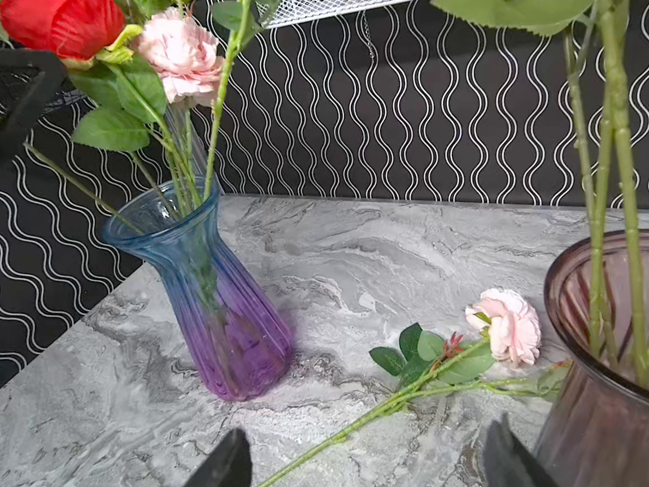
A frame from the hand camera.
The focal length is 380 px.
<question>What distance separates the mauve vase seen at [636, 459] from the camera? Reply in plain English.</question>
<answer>Measured from the camera, the mauve vase seen at [636, 459] is 16.0 centimetres away.</answer>
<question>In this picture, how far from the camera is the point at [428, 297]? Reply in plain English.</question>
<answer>The scene depth at the point at [428, 297] is 47.6 centimetres.</answer>
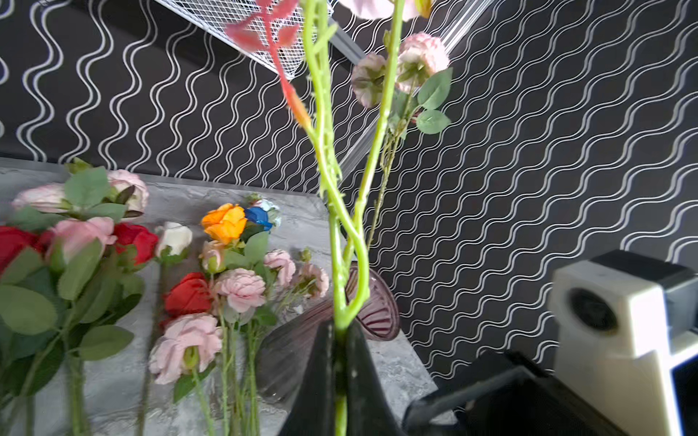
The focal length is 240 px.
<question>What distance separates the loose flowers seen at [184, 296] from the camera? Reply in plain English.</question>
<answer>Measured from the camera, the loose flowers seen at [184, 296] are 32.5 centimetres away.</answer>
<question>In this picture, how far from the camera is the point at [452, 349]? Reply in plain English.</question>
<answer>The scene depth at the point at [452, 349] is 63.1 centimetres.</answer>
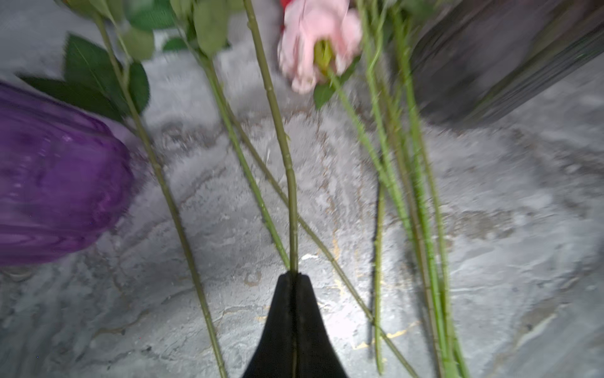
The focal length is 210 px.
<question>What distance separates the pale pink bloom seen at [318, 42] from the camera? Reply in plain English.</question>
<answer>Measured from the camera, the pale pink bloom seen at [318, 42] is 18.1 centimetres away.</answer>
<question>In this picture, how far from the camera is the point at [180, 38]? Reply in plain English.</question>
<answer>The scene depth at the point at [180, 38] is 21.2 centimetres.</answer>
